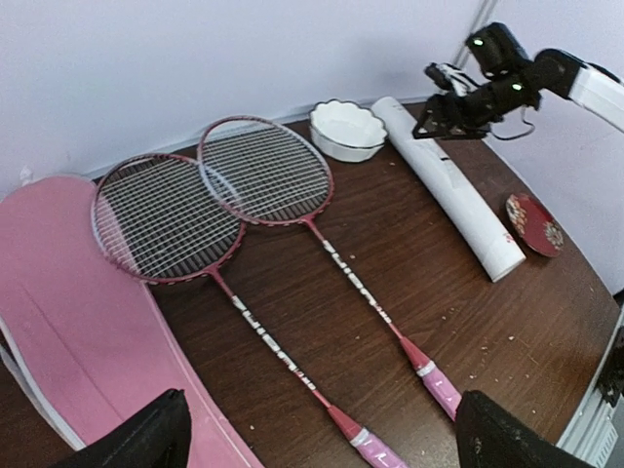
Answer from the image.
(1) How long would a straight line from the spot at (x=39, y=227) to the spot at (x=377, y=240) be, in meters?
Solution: Somewhere around 0.494 meters.
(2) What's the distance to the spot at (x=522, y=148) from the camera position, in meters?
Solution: Maybe 0.694 meters.
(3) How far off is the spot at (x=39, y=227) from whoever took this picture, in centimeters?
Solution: It's roughly 34.5 centimeters from the lens.
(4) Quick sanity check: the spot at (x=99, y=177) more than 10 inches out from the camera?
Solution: yep
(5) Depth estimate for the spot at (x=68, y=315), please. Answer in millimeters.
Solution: It's 306 millimeters away.
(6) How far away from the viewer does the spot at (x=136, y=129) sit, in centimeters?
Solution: It's 43.9 centimeters away.
